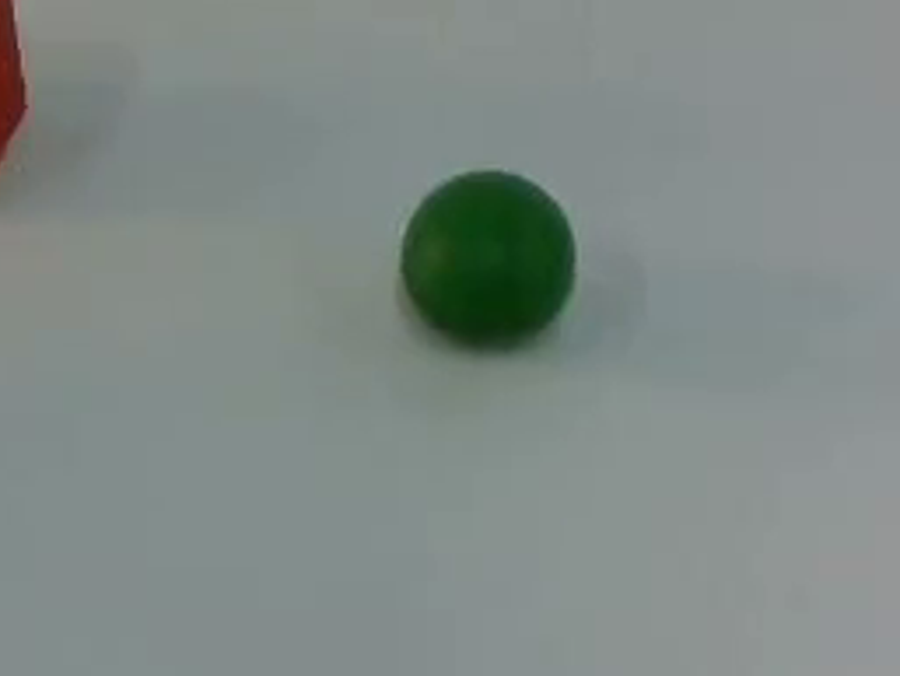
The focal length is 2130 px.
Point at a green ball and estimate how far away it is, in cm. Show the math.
Pixel: (485, 236)
Endpoints: (400, 259), (572, 259)
Size in pixels = 572 - 400 = 172 px
True size: about 4.2 cm
Depth = focal length * true size / size in pixels = 2130 * 4.2 / 172 = 52.0 cm
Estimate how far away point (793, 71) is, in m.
0.60
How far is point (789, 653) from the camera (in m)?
0.47
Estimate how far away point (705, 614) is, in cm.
48.3
